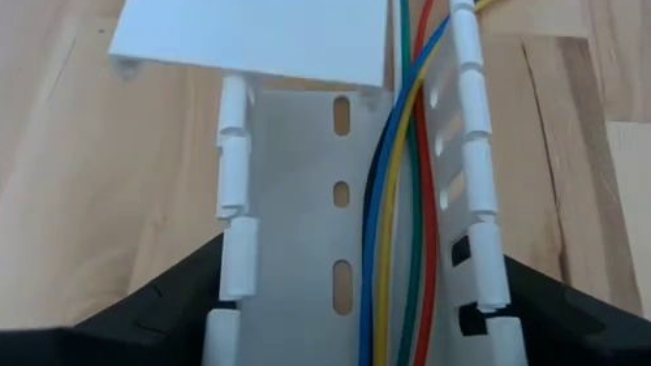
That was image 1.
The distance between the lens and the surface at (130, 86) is 12 cm.
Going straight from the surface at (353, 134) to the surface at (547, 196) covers 5 cm.
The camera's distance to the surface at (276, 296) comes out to 10 cm.
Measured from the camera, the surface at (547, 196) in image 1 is 11 cm away.
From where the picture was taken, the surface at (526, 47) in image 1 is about 13 cm away.
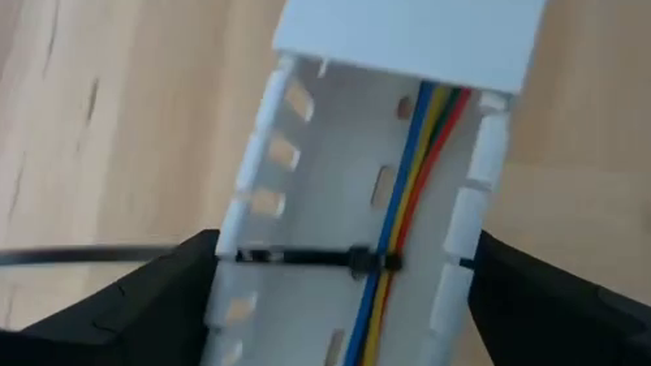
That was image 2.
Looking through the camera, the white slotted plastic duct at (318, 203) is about 12 cm away.
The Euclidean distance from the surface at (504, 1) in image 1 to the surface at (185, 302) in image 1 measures 13 cm.
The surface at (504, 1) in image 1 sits 14 cm from the camera.
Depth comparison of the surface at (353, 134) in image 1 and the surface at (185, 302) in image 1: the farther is the surface at (353, 134) in image 1.
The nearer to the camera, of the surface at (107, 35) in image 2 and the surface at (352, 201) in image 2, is the surface at (352, 201) in image 2.
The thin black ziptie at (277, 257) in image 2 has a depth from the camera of 11 cm.
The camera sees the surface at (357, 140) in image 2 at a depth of 12 cm.
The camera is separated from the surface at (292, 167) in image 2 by 11 cm.
